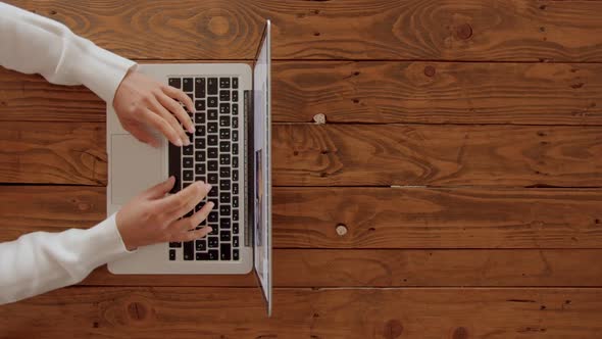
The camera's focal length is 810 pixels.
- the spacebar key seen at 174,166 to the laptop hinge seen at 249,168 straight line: 4.1in.
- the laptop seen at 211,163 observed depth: 44.8in.
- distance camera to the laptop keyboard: 44.8in.
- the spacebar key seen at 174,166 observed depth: 44.9in.
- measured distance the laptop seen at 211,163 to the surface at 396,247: 11.8in.
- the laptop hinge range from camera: 45.0in.
